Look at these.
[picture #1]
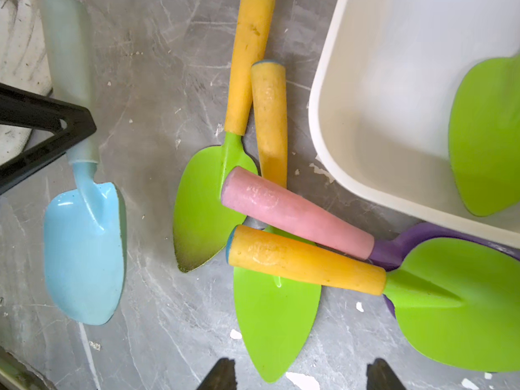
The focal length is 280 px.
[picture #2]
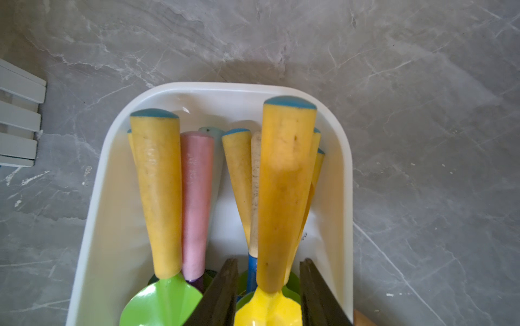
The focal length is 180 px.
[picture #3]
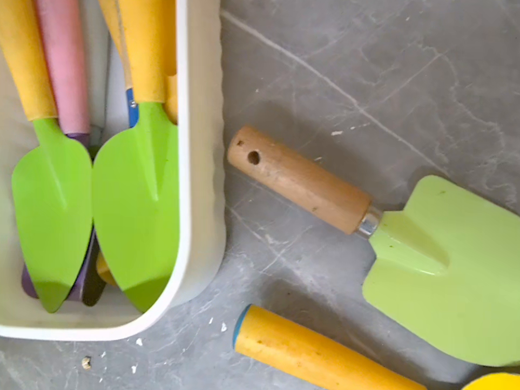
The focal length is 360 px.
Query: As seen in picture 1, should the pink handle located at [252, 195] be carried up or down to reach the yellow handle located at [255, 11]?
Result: up
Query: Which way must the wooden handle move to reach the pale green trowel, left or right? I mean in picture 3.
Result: right
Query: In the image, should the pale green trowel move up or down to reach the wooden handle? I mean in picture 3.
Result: up
